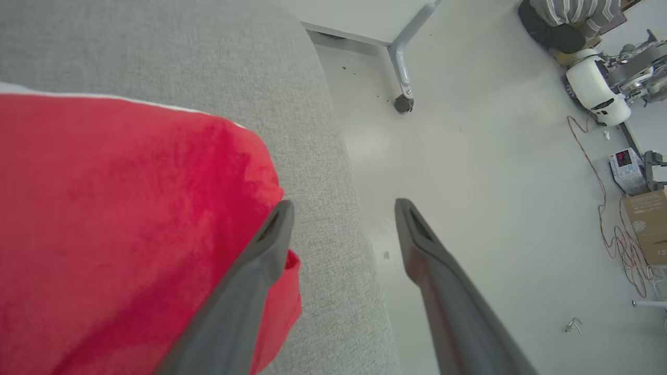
I'm trying to figure out if the surface at column 471, row 35 or the surface at column 547, row 247 is closer to the camera. Which?
surface at column 547, row 247
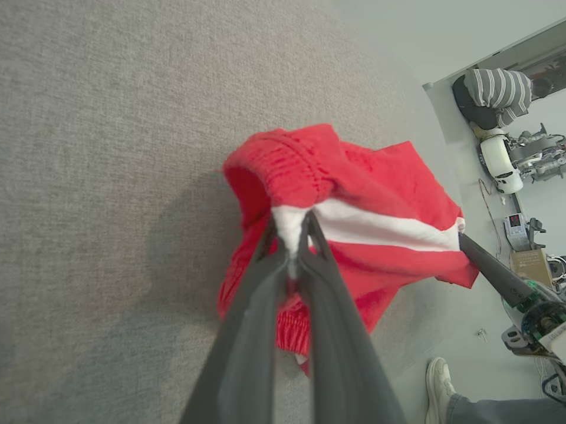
I'm trying to figure out if the shoe at column 440, row 377 or the cardboard box at column 531, row 265 is closer to the camera. Which?
shoe
